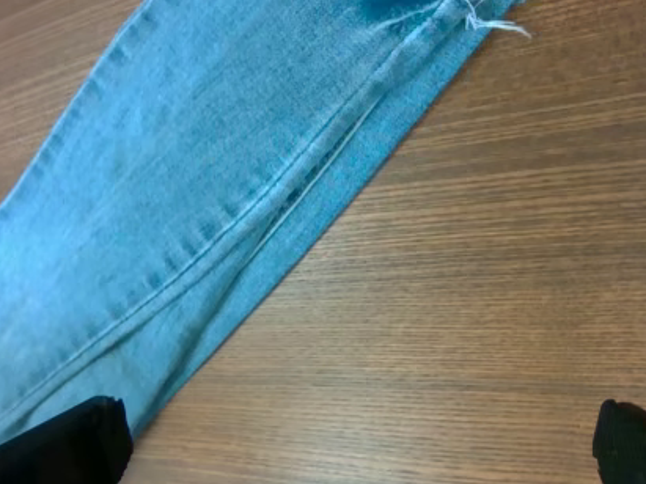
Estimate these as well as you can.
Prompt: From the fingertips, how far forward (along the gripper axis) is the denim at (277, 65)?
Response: 186 millimeters.

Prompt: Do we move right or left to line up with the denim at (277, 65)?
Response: Left.

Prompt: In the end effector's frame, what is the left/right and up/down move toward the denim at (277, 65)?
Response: 42 millimeters left and 45 millimeters up.

